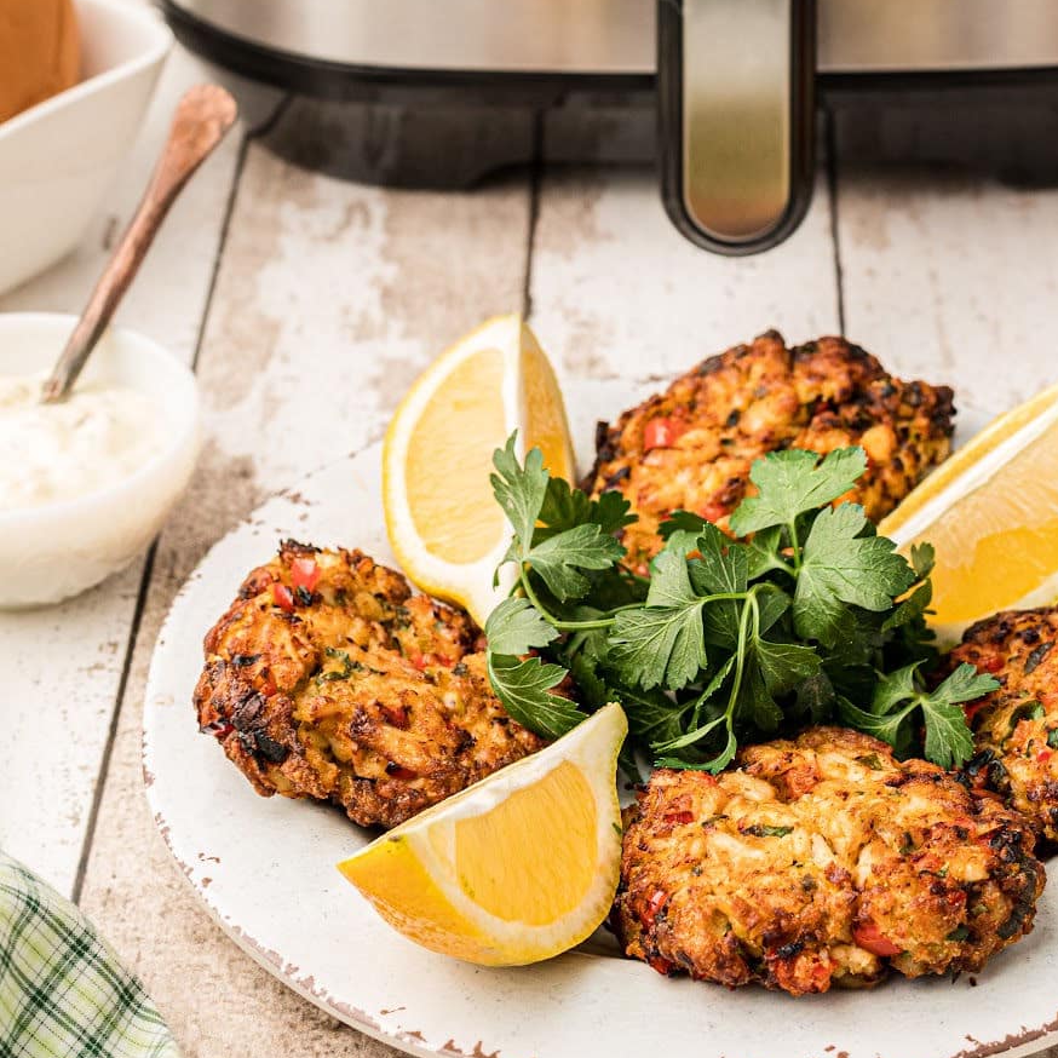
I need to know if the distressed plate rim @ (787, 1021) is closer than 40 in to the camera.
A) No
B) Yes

B

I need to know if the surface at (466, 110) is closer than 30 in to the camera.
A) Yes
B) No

B

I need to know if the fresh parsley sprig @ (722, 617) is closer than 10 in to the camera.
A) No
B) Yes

A

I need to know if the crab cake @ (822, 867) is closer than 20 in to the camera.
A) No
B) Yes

A

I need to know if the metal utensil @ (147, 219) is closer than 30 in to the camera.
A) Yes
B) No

B

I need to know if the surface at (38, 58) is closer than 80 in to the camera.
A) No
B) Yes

B

